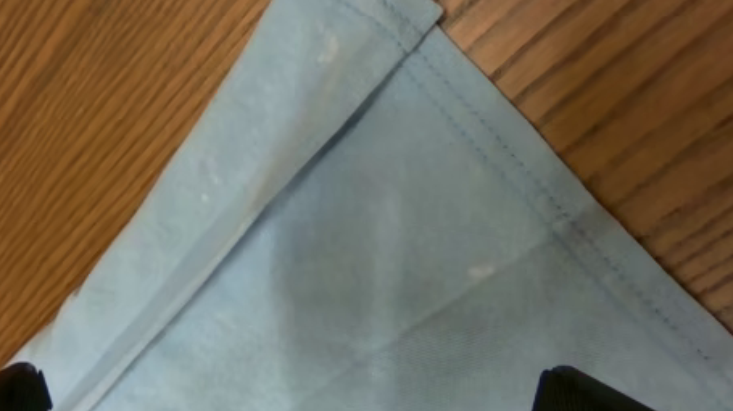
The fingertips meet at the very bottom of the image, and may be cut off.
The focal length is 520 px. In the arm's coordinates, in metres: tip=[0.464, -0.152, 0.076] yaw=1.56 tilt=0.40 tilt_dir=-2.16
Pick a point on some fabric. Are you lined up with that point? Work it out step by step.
Fabric: at (368, 260)
Where the gripper would land: (375, 260)
Gap right in the image ~ -0.003 m
Gap up in the image ~ 0.000 m
Image right, in the arm's axes = (cos(yaw), sin(yaw)) = (cos(1.56), sin(1.56)) = (0.011, 1.000)
Image up, in the arm's axes = (-sin(yaw), cos(yaw)) = (-1.000, 0.011)
Move = gap right * image right + gap up * image up = -0.003 * (0.011, 1.000) + 0.000 * (-1.000, 0.011) = (0.000, -0.003) m
Target = tip + move = (0.464, -0.152) + (0.000, -0.003) = (0.464, -0.155) m
Length of the move = sqrt(0.000**2 + (-0.003)**2) = 0.003 m
Lined up (within 0.02 m)? 0.003 < 0.02, so yes
